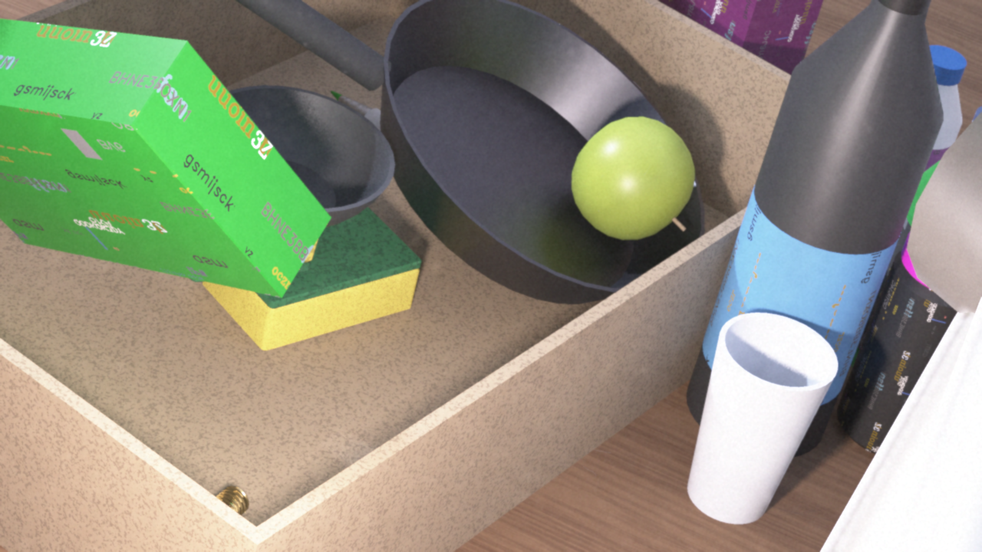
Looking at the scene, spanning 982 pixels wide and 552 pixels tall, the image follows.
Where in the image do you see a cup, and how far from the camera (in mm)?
(756,412), 1290 mm

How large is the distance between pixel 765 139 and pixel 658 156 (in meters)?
0.137

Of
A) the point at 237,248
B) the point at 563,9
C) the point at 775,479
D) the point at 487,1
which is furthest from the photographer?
the point at 563,9

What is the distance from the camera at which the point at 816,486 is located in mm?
1391

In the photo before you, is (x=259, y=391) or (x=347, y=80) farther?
(x=347, y=80)

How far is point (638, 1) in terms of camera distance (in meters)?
1.579

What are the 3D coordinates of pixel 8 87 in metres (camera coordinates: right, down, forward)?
(-0.246, -0.096, 1.191)

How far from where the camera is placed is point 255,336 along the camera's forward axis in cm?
138.0

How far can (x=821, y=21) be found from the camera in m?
1.860

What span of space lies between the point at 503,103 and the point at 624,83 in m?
0.085

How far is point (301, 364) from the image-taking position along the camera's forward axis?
1378 mm

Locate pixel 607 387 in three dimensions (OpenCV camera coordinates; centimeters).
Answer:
(6.7, 6.4, 134.1)

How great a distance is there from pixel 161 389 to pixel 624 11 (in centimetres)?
45.1

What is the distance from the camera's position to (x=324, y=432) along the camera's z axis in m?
1.334

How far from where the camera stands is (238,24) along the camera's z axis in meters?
1.574

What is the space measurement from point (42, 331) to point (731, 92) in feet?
1.618

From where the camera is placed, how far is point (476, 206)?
143.8 cm
